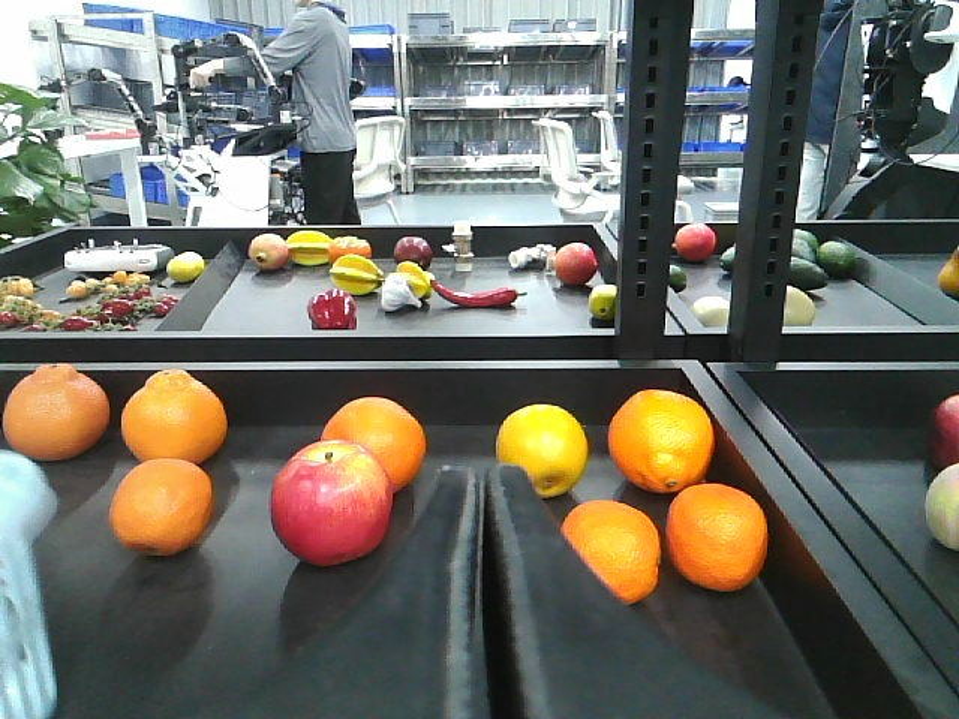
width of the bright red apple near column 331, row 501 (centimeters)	9
